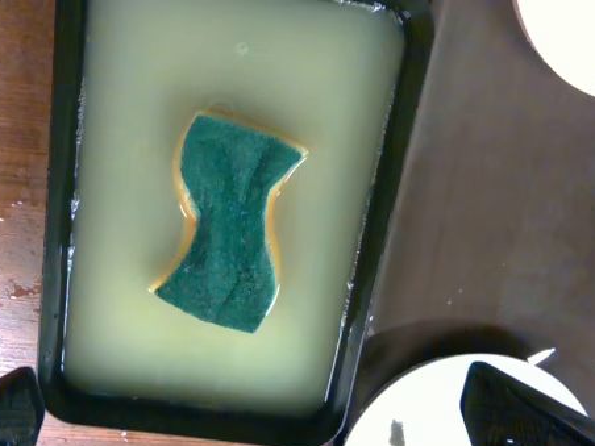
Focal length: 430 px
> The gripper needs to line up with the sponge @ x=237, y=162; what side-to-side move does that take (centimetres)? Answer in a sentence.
Compared with the fingertips, the sponge @ x=237, y=162 sits off to the side by 1.0 centimetres to the left.
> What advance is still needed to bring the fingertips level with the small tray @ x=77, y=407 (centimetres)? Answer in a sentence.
Along where the gripper points, the separation between its tips and the small tray @ x=77, y=407 is 14.4 centimetres.
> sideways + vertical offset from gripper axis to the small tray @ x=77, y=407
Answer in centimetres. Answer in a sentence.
To center the small tray @ x=77, y=407 on the tool axis, the gripper moves 12.5 centimetres to the left and 16.6 centimetres down.
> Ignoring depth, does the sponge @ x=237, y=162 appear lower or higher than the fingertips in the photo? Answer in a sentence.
The sponge @ x=237, y=162 is higher in the photo.
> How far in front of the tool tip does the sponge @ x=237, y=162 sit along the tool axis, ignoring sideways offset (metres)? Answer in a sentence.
Looking down the gripper's axis, the fingertips are behind the sponge @ x=237, y=162 by 0.175 metres.
